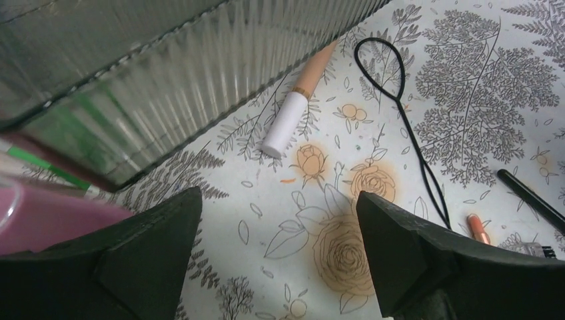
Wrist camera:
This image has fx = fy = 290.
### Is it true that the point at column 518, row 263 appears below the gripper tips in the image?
Yes.

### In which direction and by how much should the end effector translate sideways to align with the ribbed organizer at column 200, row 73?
22 mm to the left.

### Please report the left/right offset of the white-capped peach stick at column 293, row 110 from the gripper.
8 mm to the right.

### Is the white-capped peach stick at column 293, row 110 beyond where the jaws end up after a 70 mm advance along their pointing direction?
No.

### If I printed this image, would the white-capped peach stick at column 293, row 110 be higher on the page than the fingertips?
Yes.

